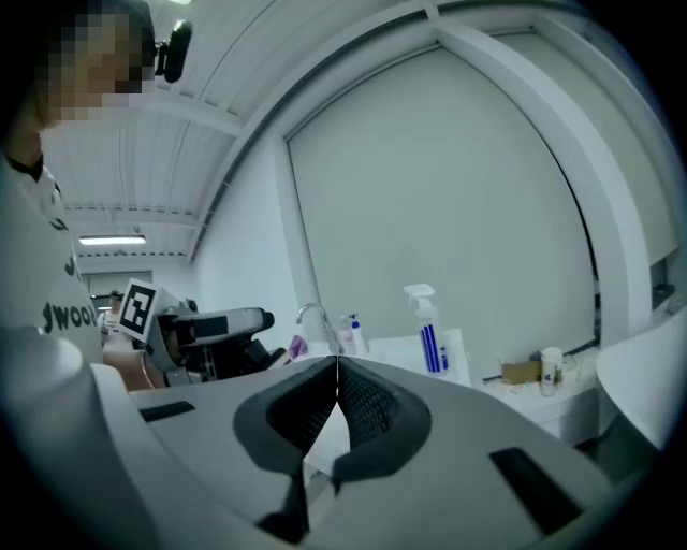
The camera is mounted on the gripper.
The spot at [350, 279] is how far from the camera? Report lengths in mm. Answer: Approx. 915 mm.
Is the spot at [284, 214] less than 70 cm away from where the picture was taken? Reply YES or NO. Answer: NO.
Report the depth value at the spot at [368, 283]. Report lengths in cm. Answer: Approx. 85.4 cm.
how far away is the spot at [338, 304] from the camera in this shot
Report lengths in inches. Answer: Approx. 38.1 in.
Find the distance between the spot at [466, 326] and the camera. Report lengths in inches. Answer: Approx. 23.6 in.
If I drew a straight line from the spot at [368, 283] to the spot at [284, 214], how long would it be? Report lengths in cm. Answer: Approx. 70.8 cm.
